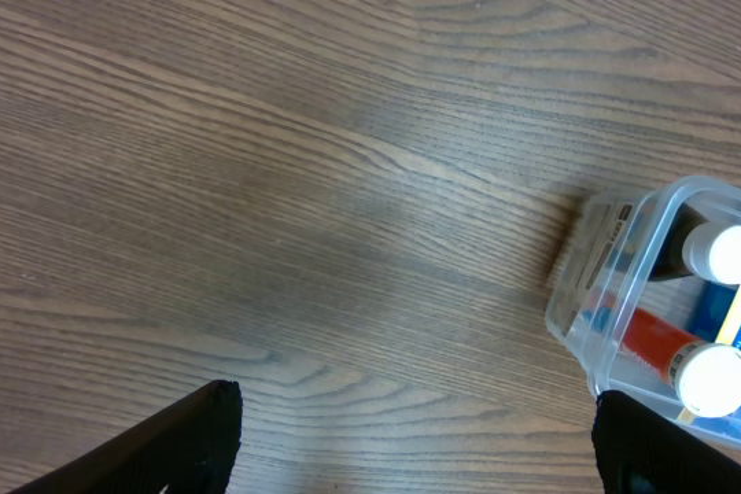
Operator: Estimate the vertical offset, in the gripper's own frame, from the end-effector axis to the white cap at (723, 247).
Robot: Move the gripper 2.1 centimetres down.
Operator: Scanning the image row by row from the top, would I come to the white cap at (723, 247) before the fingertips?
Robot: Yes.
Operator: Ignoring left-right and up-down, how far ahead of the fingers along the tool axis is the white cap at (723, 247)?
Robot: About 12.0 centimetres along the axis.
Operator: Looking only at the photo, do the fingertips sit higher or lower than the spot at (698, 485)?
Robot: In the photo, the fingertips appear higher than the spot at (698, 485).
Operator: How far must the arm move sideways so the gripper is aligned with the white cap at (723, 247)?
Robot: 14.8 centimetres to the right, roughly.
